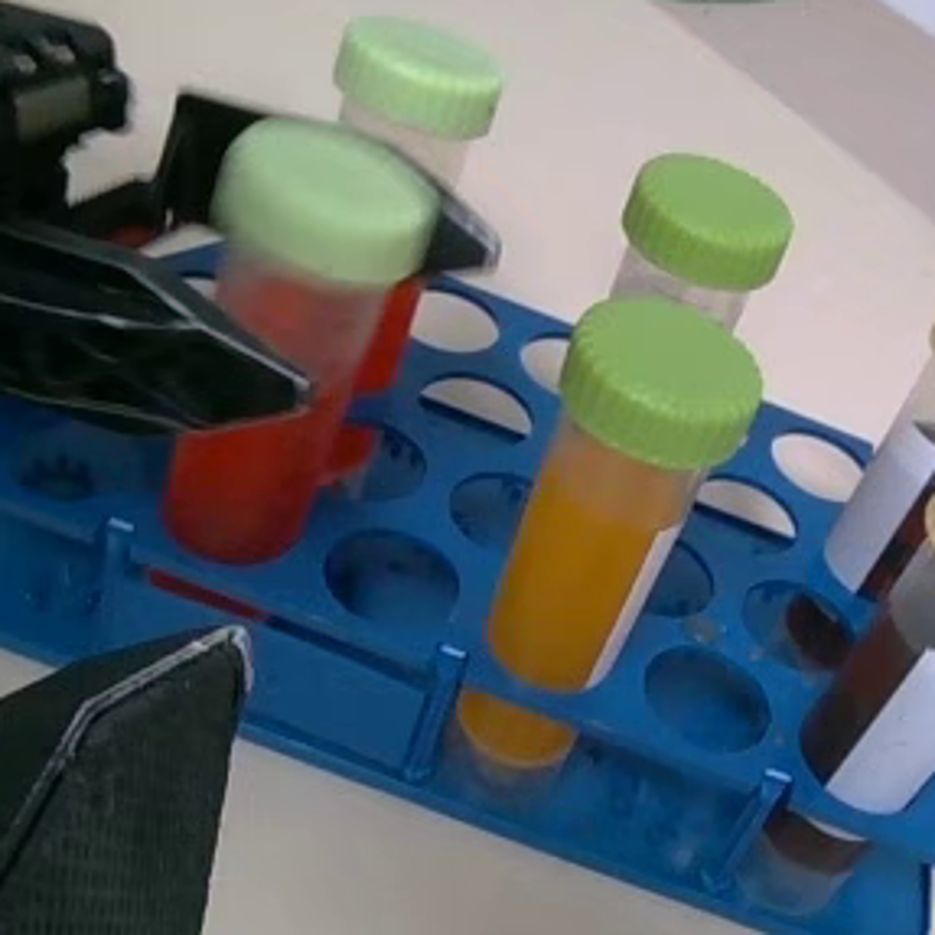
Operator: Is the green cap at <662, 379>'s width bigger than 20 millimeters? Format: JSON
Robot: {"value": true}
